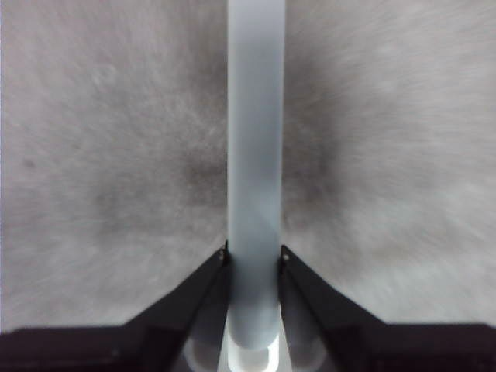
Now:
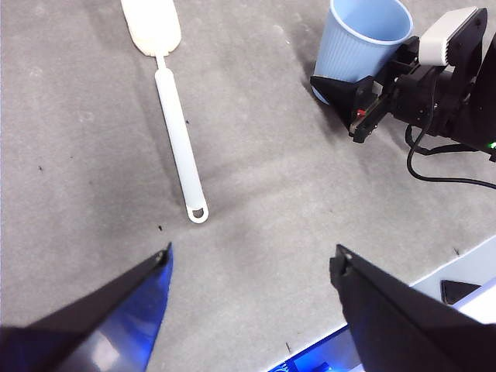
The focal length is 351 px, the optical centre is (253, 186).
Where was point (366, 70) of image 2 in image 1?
out of view
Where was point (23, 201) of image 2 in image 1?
[9, 216]
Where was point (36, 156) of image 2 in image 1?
[33, 142]
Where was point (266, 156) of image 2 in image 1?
[423, 178]
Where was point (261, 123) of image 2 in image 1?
[424, 105]
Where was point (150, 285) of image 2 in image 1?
on the gripper
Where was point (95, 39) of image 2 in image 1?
out of view
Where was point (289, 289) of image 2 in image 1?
out of view
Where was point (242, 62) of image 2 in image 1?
out of view
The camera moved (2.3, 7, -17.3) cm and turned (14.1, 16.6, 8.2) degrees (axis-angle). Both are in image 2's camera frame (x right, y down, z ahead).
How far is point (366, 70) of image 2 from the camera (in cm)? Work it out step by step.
Same point in image 1: out of view, so can't triangulate
Depth by eye ≈ 35.7 cm
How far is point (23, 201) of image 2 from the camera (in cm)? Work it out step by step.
Same point in image 1: (9, 216)
Lens distortion: small
Without the rotation = (9, 216) rotated by (-14.1, -16.6, -8.2) degrees = (-201, 393)
Disparity in x = -201 - 23 = -224 px
Pixels from centre = -201 - 253 = -454 px
Depth = (focal length · move right - pixels from centre · move ahead) / disparity = (351 · 2.3 - (-454) · (-17.3)) / (-224) = (807.3 - 7854.2) / (-224) = -7046.9 / (-224) = 31.5 cm
